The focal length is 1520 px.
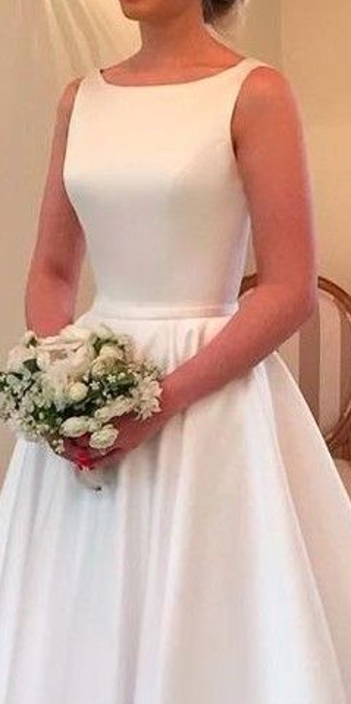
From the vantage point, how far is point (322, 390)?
13.4 ft

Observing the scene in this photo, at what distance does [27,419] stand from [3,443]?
176 centimetres

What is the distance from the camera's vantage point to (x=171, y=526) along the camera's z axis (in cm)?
207

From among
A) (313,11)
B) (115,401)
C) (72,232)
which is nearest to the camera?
(115,401)

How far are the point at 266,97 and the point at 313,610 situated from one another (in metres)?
0.71

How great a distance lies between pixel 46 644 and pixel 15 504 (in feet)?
0.70

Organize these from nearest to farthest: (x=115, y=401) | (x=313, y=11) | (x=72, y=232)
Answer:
1. (x=115, y=401)
2. (x=72, y=232)
3. (x=313, y=11)

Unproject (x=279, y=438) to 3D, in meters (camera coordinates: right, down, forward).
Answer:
(0.15, 0.13, 2.19)

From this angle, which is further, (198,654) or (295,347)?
(295,347)

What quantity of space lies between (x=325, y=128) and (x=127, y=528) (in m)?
2.46

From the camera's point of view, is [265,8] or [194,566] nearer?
[194,566]

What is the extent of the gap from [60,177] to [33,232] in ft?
4.81

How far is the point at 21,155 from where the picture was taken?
375cm

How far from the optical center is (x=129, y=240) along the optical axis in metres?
2.20

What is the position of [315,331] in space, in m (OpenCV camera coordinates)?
(0.38, -0.05, 4.13)

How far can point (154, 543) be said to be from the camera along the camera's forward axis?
209 centimetres

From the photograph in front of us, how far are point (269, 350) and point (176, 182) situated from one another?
27cm

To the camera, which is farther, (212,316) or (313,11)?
(313,11)

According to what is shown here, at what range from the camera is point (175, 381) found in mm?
2098

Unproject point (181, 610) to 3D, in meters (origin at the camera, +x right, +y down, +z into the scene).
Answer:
(0.01, 0.35, 2.03)

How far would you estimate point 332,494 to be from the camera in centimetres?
219

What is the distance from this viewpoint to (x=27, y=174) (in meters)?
3.77

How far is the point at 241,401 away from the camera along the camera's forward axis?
2147 mm
